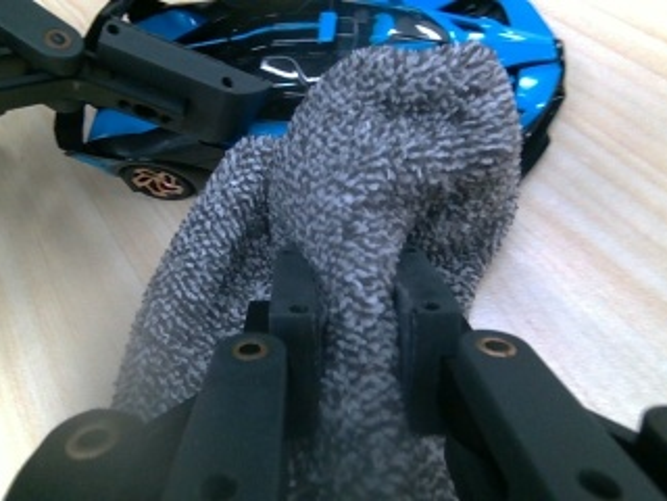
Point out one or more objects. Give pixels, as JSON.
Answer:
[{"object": "blue toy car", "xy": [492, 42]}]

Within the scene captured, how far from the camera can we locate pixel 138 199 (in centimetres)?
15.8

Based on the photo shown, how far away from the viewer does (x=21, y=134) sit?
189 millimetres

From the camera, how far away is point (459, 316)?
2.70 inches

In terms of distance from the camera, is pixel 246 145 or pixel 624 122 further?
pixel 624 122

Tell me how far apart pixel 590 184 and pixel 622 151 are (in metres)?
0.013

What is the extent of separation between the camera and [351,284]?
75 millimetres

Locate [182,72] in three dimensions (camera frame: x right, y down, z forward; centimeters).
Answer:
(-3.5, -4.1, 10.3)

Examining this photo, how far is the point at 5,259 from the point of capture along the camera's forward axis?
0.529 feet

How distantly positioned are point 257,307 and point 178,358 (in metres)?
0.020

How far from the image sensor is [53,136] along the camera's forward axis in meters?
0.183

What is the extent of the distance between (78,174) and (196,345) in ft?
0.399

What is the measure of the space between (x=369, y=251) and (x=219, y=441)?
1.54 inches

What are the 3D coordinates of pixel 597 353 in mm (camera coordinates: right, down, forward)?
(61, 24, 109)

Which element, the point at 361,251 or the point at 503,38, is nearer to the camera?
the point at 361,251

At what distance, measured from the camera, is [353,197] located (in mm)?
77

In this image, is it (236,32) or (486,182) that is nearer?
(486,182)

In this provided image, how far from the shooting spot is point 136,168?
0.453 feet
